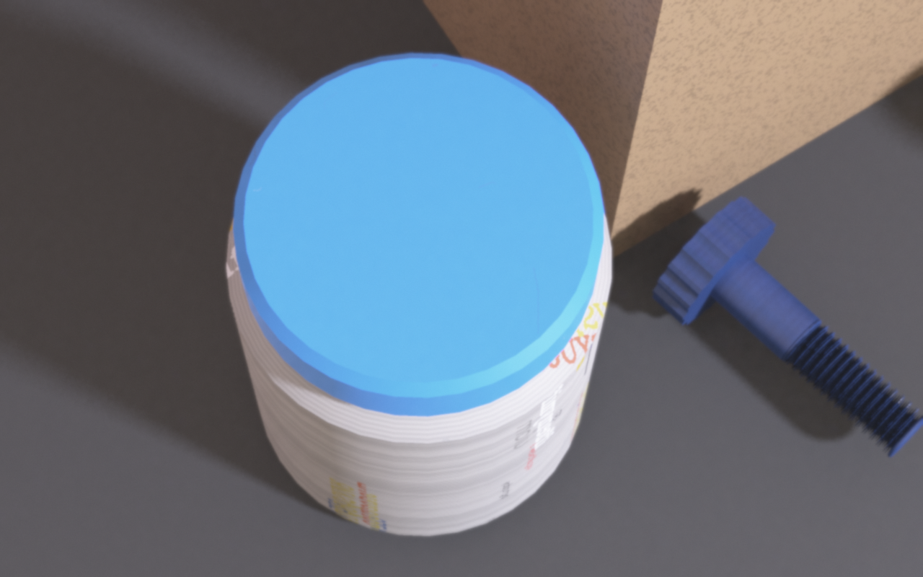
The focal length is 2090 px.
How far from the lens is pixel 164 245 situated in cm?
45.6

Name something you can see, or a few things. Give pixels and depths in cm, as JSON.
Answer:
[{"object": "bolt", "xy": [777, 319], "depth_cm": 43.1}]

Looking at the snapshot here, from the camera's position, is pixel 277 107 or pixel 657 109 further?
pixel 277 107

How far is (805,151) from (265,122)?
0.396 ft

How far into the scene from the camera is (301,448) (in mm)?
397

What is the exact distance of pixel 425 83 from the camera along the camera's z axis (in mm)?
365

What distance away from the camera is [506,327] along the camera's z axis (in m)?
0.350

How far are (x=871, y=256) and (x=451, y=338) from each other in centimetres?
14.2

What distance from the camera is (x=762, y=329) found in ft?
1.420

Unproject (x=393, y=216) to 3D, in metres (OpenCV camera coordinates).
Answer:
(-0.012, -0.012, 0.357)

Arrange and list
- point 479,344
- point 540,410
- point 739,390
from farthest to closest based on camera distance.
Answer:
point 739,390
point 540,410
point 479,344

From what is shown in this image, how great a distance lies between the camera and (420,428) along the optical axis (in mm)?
362

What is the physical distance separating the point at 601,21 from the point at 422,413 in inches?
3.09

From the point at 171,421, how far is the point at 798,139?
15.0cm

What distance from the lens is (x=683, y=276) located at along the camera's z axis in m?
0.429

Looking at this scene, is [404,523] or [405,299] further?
[404,523]

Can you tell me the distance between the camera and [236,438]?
441mm

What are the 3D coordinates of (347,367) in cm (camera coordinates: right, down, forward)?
(-1.9, 1.3, 34.7)
